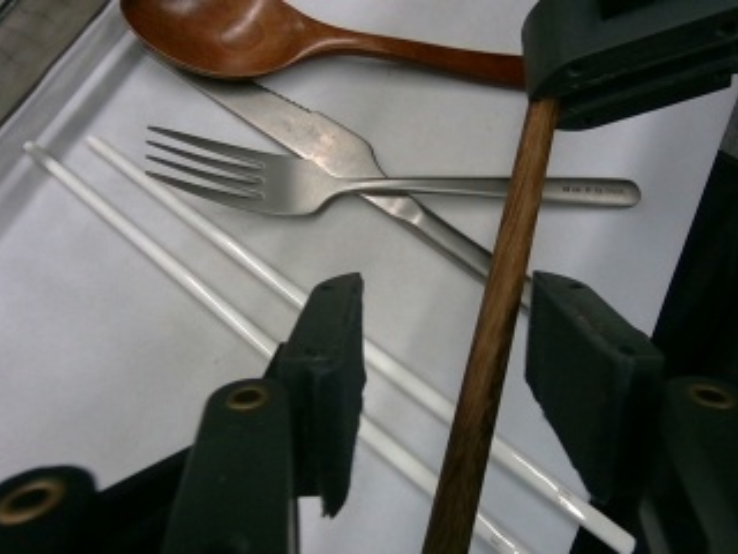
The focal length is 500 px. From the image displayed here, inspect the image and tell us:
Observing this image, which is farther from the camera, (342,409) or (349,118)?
(349,118)

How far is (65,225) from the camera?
183 mm

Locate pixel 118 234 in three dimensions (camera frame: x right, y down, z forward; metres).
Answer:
(-0.089, -0.015, 0.185)

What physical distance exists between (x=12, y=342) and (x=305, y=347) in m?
0.144

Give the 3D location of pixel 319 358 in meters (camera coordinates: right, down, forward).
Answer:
(-0.007, 0.012, 0.075)

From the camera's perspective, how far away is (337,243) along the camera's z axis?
0.628ft

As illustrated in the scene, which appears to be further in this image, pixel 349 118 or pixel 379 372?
pixel 349 118

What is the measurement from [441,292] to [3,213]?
0.157 m

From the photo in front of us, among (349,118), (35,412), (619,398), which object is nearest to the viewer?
(619,398)

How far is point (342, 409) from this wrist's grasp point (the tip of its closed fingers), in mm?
44

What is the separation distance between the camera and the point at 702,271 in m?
0.258

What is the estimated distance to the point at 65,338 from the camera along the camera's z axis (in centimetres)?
17.5

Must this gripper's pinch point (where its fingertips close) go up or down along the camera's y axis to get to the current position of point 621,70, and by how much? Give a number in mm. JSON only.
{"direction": "up", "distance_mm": 50}

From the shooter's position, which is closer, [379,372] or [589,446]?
[589,446]

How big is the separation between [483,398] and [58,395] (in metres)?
0.146

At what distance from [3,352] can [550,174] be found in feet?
0.693

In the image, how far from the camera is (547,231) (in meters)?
0.201

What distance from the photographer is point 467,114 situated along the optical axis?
0.210 meters

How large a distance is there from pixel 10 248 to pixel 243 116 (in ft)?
0.303

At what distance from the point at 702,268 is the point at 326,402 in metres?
0.265

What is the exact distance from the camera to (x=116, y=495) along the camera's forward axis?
0.063m

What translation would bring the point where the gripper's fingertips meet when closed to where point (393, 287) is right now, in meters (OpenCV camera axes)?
(-0.009, -0.004, 0.077)

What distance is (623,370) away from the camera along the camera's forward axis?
0.221 feet

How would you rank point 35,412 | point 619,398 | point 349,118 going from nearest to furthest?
point 619,398 → point 35,412 → point 349,118

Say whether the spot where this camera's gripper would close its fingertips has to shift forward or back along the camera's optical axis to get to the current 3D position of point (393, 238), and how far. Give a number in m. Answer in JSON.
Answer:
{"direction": "forward", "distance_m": 0.081}

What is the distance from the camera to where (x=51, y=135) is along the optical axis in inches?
7.48

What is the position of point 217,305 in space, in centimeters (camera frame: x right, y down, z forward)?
(-5.3, 1.0, 18.1)
